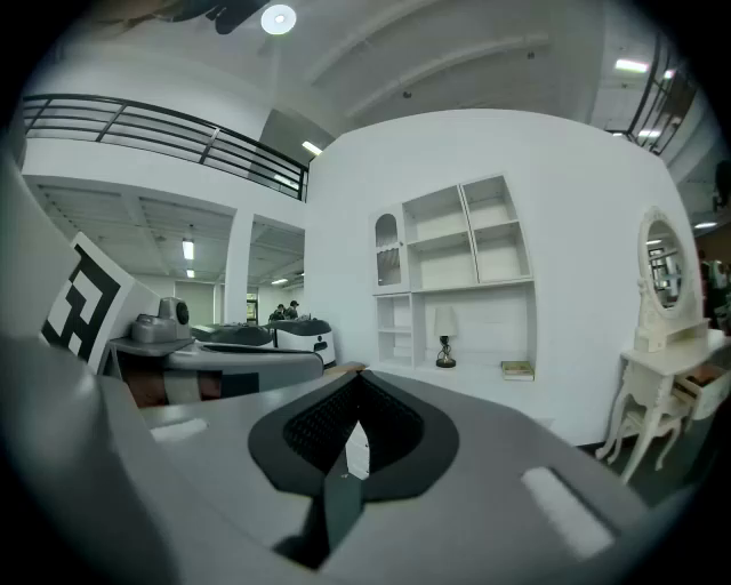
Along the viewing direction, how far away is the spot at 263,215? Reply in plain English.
I'd estimate 191.3 cm.
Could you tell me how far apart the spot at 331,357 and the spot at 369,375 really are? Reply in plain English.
About 163.2 cm apart.
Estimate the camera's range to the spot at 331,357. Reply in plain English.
Depth: 158.2 cm.
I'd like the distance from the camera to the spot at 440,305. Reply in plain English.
Approximately 116.4 cm.
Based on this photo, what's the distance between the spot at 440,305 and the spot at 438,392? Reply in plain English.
The distance is about 120.6 cm.
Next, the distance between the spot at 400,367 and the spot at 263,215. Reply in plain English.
It's about 224.6 cm.
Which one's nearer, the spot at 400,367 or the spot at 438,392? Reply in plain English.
That's the spot at 438,392.
